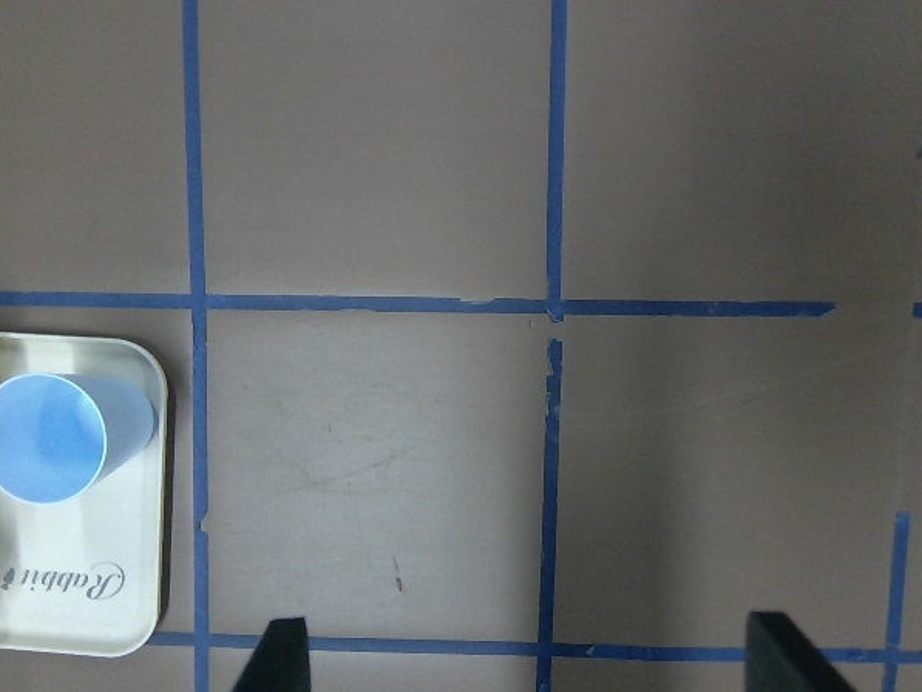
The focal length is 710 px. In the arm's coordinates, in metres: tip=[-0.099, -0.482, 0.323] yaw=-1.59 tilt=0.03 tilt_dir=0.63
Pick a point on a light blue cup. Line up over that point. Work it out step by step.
Light blue cup: at (53, 433)
Spot straight below the gripper: (494, 418)
Offset right in the image ≈ -0.288 m
Offset up in the image ≈ -0.005 m
Image right, in the arm's axes = (cos(yaw), sin(yaw)) = (cos(-1.59), sin(-1.59)) = (-0.019, -1.000)
Image up, in the arm's axes = (-sin(yaw), cos(yaw)) = (1.000, -0.019)
Move = offset right × image right + offset up × image up = -0.288 × (-0.019, -1.000) + (-0.005) × (1.000, -0.019) = (0.000, 0.288) m
Goal = tip + move = (-0.099, -0.482) + (0.000, 0.288) = (-0.099, -0.194) m
Distance to move = √(0.000² + 0.288²) = 0.288 m
Lined up to begin with (within 0.02 m)? 0.288 ≥ 0.02, so no
